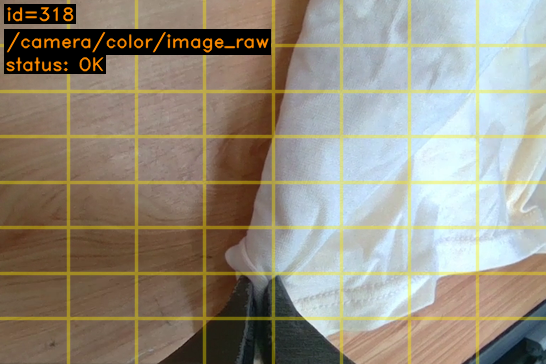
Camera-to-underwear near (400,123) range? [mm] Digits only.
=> 155
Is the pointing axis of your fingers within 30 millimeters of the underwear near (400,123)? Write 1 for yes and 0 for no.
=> 0
